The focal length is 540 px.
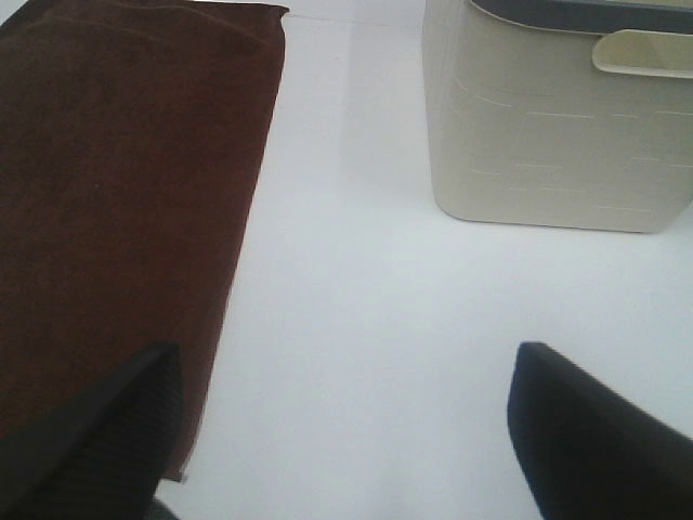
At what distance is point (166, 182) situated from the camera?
50.0cm

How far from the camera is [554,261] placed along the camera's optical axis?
1.518 feet

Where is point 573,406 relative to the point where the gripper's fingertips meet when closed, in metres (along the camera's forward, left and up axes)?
(-0.027, -0.038, 0.003)

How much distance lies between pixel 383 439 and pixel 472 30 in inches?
10.74

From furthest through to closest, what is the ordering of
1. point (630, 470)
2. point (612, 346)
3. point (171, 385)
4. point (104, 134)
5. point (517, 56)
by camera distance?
point (104, 134)
point (612, 346)
point (517, 56)
point (171, 385)
point (630, 470)

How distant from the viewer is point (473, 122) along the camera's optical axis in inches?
15.59

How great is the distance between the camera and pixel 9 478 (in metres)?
0.07

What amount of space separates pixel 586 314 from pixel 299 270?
23.1 cm

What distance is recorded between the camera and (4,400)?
1.209 feet

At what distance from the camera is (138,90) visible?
0.58 m

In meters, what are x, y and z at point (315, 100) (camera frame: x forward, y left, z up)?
(0.591, 0.034, 0.154)

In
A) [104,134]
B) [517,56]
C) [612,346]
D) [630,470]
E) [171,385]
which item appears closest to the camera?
[630,470]

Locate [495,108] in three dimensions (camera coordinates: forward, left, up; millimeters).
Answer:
(379, -104, 92)

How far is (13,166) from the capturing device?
50.4 cm

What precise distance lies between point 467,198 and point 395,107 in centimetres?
17.5

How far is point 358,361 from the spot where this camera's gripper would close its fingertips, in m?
0.28

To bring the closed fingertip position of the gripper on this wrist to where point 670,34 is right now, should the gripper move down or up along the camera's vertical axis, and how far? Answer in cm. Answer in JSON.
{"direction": "up", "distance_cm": 15.1}

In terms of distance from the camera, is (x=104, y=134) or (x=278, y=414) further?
(x=104, y=134)

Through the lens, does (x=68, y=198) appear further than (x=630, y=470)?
Yes

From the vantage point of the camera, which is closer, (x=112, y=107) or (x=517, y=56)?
(x=517, y=56)

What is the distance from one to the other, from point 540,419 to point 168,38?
0.66 meters

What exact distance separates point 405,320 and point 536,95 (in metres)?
0.19

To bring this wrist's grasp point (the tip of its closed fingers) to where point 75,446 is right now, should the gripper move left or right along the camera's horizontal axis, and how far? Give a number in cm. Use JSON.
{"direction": "left", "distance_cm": 3.8}

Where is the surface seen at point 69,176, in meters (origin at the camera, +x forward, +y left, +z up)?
(0.499, 0.253, 0.060)

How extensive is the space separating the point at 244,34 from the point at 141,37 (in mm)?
120

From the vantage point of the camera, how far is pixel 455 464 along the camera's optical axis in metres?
0.35

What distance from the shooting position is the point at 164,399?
4.21 inches
